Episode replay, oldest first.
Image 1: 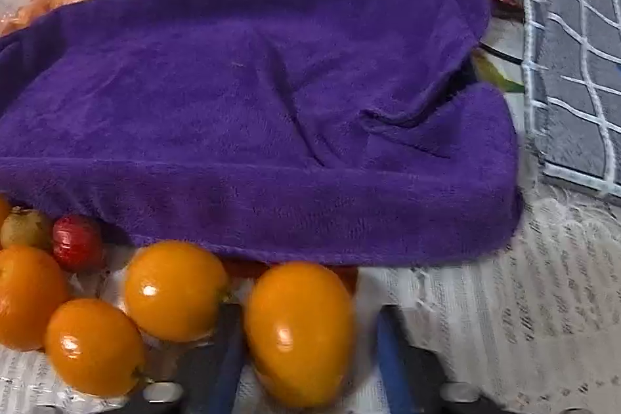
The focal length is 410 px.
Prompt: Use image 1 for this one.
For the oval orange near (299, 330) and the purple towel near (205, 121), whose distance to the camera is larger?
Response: purple towel

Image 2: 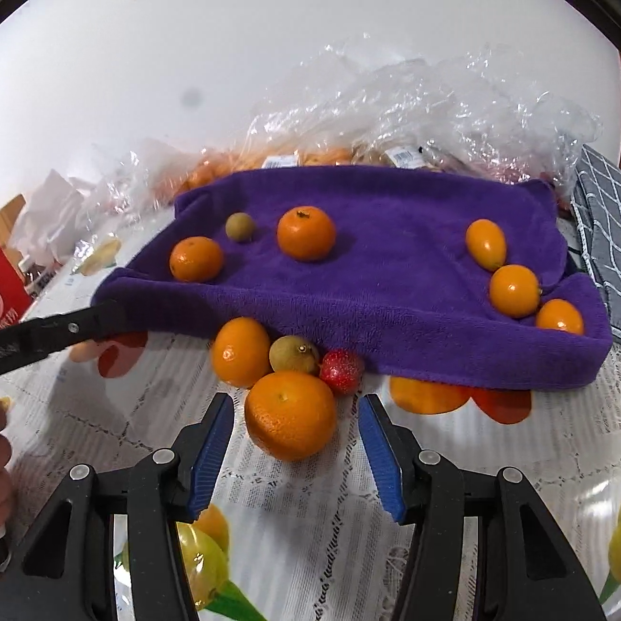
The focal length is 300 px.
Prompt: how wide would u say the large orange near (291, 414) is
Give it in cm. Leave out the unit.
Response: 3.8

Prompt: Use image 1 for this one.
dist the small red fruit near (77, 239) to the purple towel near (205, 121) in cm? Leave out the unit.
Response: 9.1

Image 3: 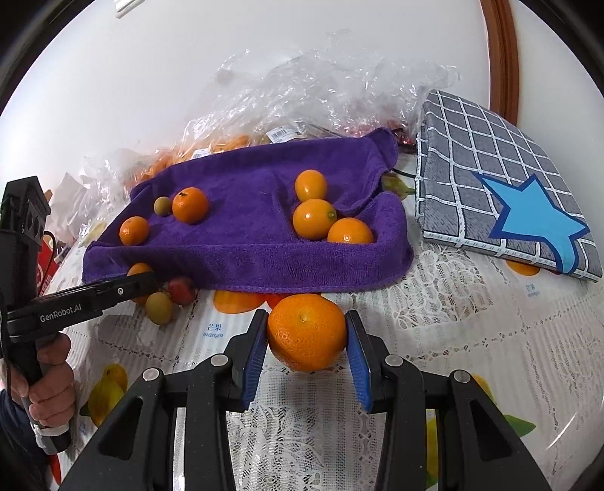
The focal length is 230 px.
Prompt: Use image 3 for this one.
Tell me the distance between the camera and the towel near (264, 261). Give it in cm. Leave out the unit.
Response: 14.7

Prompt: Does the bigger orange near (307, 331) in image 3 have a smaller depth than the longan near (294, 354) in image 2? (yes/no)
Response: Yes

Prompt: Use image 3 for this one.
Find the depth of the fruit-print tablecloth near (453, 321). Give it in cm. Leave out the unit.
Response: 12.3

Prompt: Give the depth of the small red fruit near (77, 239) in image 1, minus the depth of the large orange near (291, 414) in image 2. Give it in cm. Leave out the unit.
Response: 2.3

